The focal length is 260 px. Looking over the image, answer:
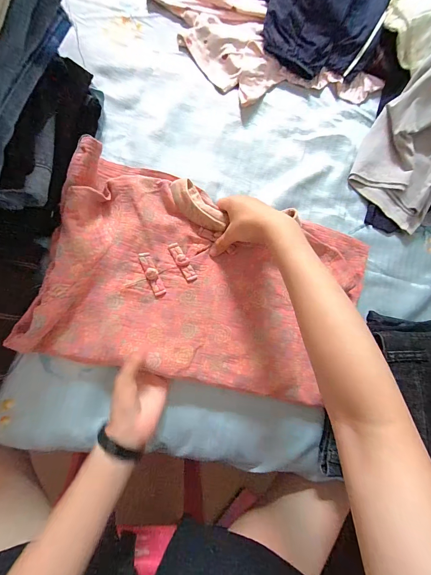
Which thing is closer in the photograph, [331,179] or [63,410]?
[63,410]

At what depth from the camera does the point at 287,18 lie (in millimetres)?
443

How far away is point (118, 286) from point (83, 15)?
416mm

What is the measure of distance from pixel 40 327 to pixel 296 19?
2.072ft

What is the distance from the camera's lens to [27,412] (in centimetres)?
34.7

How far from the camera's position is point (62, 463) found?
0.43m

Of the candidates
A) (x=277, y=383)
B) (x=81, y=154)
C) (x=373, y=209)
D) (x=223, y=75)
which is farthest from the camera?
(x=373, y=209)

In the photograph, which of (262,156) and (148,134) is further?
(262,156)

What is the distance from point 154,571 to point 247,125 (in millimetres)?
721

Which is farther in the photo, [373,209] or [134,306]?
[373,209]

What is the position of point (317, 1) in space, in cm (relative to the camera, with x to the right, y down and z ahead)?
(17.3, -48.8, 44.1)

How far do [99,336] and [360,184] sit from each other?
506 millimetres

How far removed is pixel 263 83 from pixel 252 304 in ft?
1.26

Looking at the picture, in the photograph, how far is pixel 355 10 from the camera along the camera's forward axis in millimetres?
471

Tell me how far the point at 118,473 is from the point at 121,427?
0.05 metres

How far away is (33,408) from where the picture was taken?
350 millimetres

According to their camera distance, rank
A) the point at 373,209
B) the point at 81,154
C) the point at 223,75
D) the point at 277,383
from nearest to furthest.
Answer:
the point at 81,154
the point at 277,383
the point at 223,75
the point at 373,209

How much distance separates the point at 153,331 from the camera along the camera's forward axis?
0.36 metres

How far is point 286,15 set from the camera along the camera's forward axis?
1.448 feet

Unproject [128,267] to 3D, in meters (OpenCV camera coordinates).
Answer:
(-0.121, -0.029, 0.363)

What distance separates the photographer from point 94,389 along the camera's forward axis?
37.0 cm

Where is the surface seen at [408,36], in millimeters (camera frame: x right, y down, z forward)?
(340, -444, 461)

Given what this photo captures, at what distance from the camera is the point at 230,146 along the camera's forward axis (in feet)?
1.42
